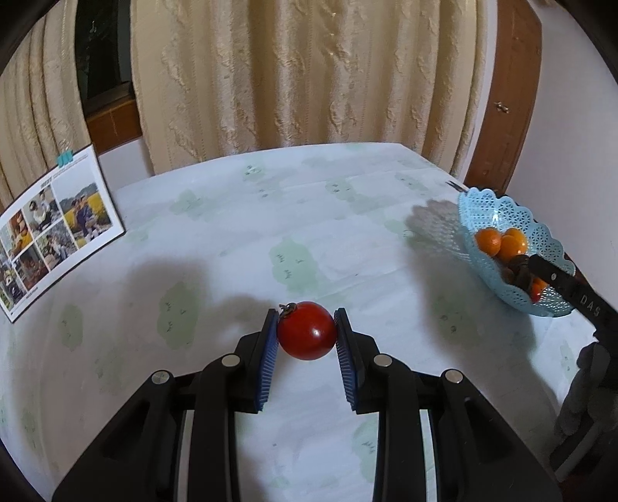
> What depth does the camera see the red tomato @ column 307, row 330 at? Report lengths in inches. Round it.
4 inches.
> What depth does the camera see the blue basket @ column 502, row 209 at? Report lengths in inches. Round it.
11 inches.
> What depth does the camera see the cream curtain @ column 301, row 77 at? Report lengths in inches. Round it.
21 inches.
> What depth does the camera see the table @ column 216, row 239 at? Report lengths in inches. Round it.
10 inches.
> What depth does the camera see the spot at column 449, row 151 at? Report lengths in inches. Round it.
31 inches.
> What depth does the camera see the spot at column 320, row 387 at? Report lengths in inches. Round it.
6 inches.
